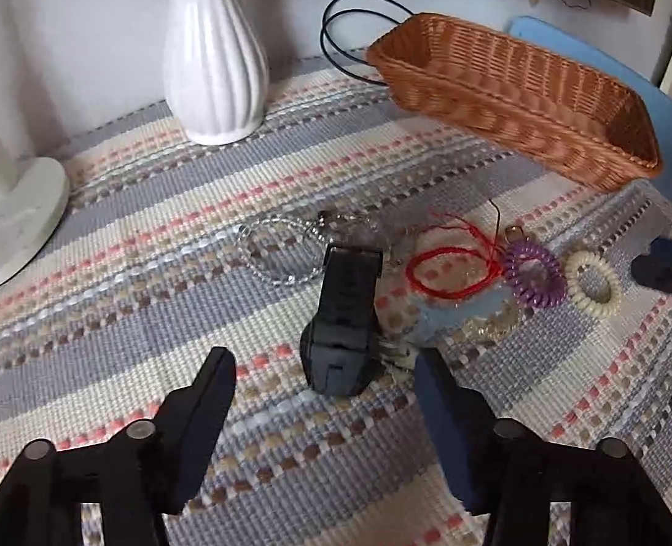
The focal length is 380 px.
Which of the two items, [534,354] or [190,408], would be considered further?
[534,354]

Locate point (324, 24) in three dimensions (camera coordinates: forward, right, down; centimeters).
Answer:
(38.4, -1.3, -29.6)

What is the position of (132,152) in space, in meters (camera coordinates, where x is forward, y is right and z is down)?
(0.305, -0.190, -0.111)

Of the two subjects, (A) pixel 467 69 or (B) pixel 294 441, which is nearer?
(B) pixel 294 441

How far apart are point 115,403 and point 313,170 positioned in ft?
0.719

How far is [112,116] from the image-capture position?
1.133 ft

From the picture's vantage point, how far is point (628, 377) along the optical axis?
7.40 inches

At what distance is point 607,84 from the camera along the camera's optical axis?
319 mm

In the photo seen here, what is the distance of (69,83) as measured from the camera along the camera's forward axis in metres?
0.289

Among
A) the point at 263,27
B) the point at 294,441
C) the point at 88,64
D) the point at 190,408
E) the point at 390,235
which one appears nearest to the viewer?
the point at 190,408

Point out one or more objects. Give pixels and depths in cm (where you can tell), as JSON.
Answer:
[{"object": "clear bead bracelet", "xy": [274, 253]}, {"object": "desk", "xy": [102, 326], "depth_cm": 20.4}, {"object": "black watch", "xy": [346, 319], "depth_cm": 15.1}]

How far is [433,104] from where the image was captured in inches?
12.31

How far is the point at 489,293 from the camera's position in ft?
0.747

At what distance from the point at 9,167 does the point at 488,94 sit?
43.8 centimetres

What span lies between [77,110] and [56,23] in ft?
0.348

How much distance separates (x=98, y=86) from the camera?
1.023 ft

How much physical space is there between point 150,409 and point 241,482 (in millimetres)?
63

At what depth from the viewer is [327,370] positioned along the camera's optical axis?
0.154 m
